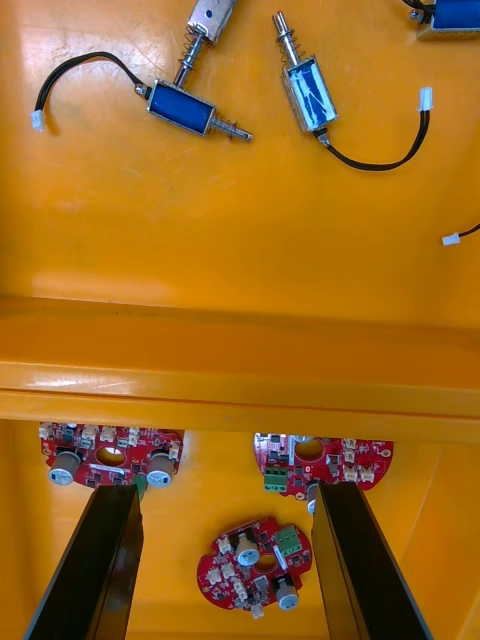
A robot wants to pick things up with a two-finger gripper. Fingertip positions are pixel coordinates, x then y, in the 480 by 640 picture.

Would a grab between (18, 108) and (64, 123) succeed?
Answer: Yes

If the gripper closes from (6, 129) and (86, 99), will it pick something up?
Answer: Yes

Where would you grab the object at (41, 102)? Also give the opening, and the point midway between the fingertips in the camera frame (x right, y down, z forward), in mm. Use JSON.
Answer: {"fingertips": [[0, 109], [86, 118]], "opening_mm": 42, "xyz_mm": [-92, -97, 192]}

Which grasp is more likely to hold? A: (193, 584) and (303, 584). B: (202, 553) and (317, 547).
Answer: A

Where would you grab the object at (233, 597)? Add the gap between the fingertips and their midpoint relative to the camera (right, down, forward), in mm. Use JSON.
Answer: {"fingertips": [[193, 581], [303, 577]], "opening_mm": 88, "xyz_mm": [15, 216, 312]}

